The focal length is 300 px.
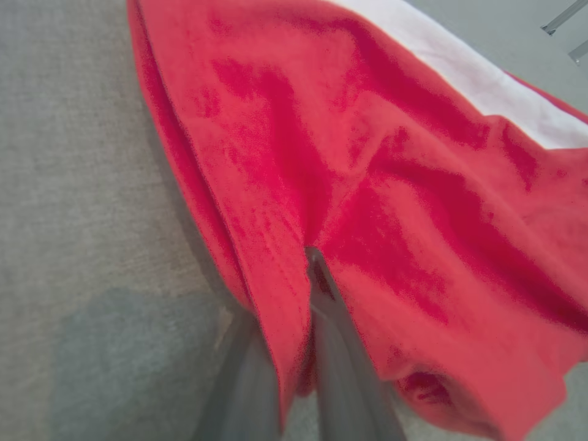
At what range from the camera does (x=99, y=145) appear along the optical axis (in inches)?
3.65

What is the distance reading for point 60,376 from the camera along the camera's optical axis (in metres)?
0.07

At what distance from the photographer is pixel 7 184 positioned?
7.9cm

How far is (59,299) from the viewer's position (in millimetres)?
74

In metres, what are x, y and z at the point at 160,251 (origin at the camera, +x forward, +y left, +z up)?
(0.088, 0.039, -0.009)

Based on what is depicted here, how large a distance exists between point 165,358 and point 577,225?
19.1 cm

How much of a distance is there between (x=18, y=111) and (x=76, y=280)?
0.176ft

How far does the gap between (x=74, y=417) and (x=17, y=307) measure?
0.097ft

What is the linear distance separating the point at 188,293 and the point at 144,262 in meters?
0.01

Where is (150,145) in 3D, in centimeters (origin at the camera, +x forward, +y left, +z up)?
(9.9, 4.7, 2.4)

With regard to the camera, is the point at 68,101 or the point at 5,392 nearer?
the point at 5,392

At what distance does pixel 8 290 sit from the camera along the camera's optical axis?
0.07 metres

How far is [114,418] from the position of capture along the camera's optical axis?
0.07 meters

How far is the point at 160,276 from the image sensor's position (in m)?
0.09

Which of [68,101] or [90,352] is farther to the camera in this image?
[68,101]

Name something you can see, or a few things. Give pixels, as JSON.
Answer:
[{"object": "garment", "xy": [430, 232]}]

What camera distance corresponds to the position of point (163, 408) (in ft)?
0.24
